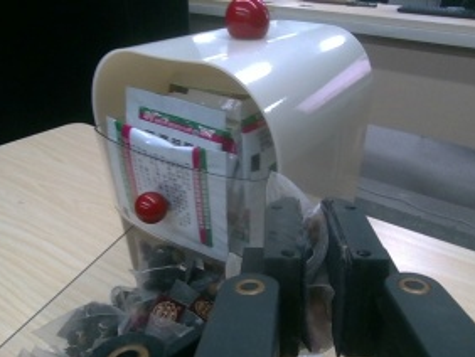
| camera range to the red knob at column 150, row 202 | 7.6 inches. |
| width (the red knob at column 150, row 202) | 0.6 inches. |
